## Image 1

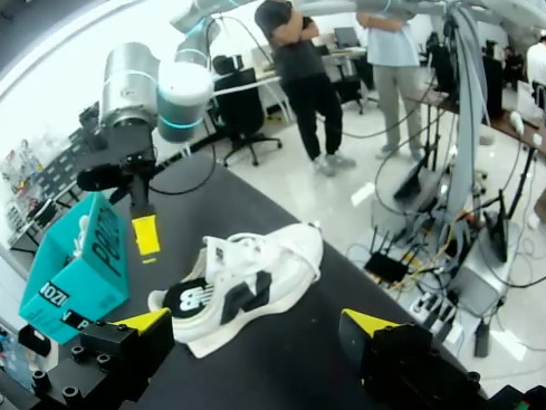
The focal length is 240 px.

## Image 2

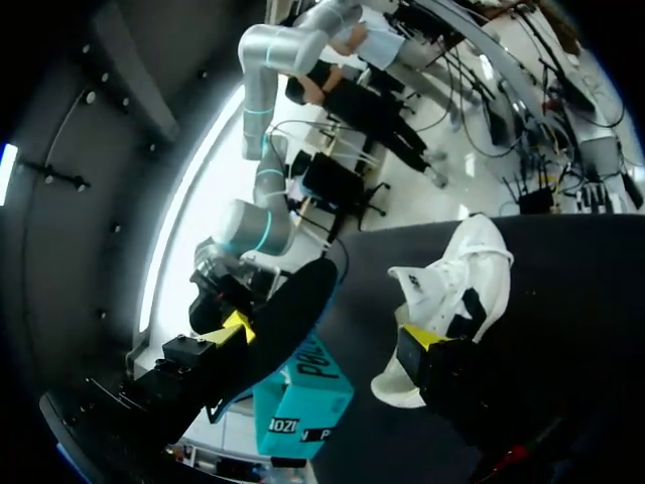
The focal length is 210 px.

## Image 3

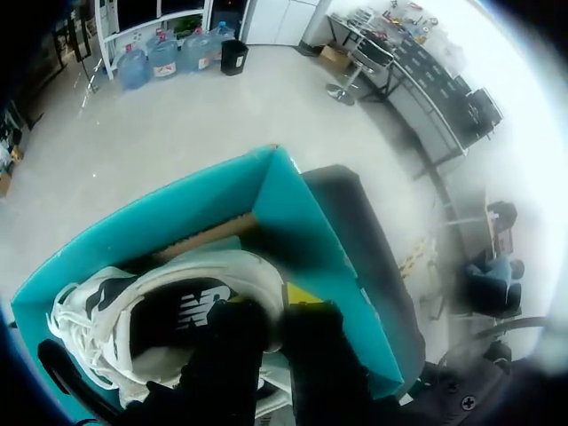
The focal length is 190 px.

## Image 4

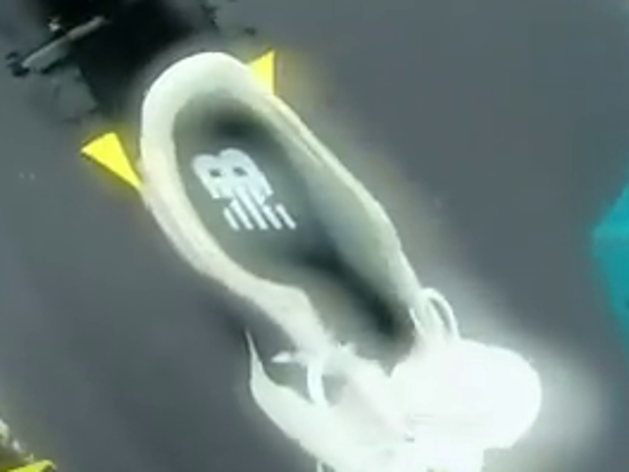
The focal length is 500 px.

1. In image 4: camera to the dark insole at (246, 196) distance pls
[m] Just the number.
0.26
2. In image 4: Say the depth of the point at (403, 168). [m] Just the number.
0.33
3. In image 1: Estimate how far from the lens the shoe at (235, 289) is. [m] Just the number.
0.29
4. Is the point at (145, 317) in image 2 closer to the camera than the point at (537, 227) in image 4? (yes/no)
No.
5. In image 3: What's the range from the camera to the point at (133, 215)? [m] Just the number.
0.11
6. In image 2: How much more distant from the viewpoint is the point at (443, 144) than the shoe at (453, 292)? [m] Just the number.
1.36
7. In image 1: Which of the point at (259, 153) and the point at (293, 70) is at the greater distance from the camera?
point at (259, 153)
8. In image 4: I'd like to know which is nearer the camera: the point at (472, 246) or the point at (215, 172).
point at (215, 172)
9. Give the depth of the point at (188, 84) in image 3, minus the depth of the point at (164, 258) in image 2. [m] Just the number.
-1.49
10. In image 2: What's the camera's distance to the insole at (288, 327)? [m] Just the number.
0.20
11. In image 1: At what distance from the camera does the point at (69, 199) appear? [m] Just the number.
2.43
